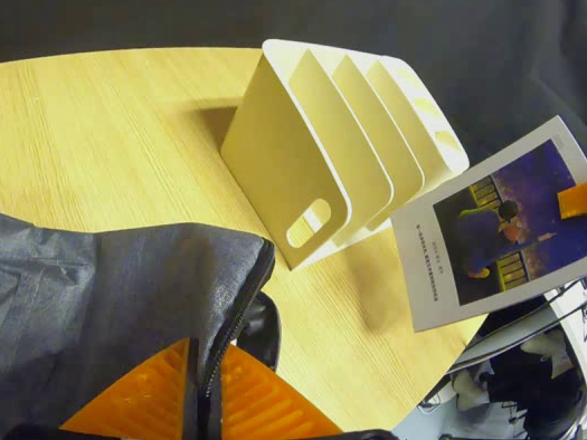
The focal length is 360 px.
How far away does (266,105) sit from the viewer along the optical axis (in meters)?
0.392

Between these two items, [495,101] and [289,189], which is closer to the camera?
[289,189]

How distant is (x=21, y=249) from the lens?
0.836 feet

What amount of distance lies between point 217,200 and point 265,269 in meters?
0.302

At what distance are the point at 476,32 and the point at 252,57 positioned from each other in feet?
3.632

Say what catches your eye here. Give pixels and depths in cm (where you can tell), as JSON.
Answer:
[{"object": "white bookshelf", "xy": [333, 151]}, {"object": "wooden table", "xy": [66, 128], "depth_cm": 38.1}]

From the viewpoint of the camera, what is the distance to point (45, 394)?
0.664ft

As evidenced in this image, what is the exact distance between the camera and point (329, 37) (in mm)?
822

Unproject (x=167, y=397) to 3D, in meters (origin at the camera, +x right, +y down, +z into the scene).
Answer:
(-0.034, 0.061, 0.090)

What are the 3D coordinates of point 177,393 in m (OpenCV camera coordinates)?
(-0.031, 0.061, 0.093)

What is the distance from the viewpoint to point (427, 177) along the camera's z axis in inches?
19.67

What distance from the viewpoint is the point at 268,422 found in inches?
3.30

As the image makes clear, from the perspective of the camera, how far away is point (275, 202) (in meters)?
0.424

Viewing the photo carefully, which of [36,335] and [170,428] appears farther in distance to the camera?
[36,335]

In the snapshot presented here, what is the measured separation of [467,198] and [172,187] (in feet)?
1.127

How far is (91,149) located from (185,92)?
0.220 metres

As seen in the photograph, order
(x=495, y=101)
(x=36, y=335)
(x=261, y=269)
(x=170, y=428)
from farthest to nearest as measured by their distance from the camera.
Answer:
(x=495, y=101), (x=36, y=335), (x=261, y=269), (x=170, y=428)

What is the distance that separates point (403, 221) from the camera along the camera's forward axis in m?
0.416
